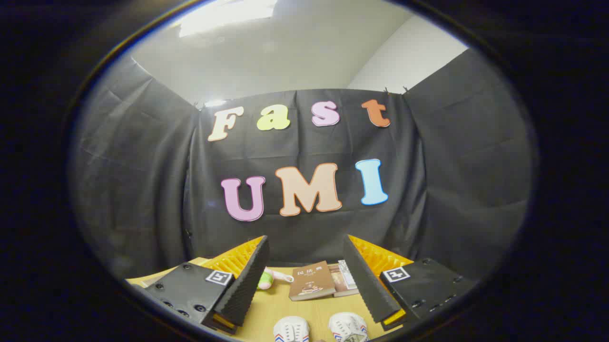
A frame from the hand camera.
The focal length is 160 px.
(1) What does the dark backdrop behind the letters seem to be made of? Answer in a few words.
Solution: Fabric
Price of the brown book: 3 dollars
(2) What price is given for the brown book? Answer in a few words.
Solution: 3 dollars
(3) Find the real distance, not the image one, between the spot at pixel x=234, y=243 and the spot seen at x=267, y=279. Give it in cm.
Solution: 50.7
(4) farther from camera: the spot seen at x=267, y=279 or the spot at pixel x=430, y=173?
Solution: spot at pixel x=430, y=173
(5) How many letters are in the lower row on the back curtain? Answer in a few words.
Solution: Three letters
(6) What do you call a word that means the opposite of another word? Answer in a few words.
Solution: An antonym
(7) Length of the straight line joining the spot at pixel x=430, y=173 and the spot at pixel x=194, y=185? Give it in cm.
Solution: 161.5
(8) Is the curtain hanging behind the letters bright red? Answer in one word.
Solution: No
